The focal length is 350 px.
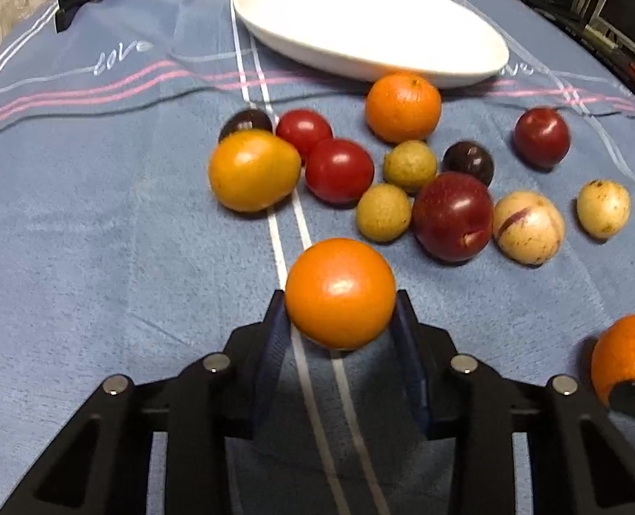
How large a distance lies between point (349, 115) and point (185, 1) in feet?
0.87

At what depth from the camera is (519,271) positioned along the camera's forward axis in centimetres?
15.3

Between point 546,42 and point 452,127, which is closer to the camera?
point 452,127

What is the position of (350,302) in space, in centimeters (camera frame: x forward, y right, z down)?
(9.9, 0.9, 1.3)

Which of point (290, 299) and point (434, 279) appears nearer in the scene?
point (290, 299)

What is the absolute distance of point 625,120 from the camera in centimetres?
24.4

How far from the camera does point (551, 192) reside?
185 mm

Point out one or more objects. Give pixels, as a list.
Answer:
- white oval plate [282, 23]

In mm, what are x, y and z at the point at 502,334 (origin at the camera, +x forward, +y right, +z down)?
(135, 81, 37)

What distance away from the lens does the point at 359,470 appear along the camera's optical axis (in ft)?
0.34

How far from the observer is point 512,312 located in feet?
0.46

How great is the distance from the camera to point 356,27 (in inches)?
10.45

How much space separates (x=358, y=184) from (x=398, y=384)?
0.292ft

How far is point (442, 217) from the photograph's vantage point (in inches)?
5.27

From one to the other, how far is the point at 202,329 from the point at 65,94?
0.747 ft

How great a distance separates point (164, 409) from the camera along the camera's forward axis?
0.07 m

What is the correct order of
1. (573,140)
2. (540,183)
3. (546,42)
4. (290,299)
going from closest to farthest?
(290,299) < (540,183) < (573,140) < (546,42)

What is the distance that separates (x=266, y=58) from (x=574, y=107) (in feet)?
0.96
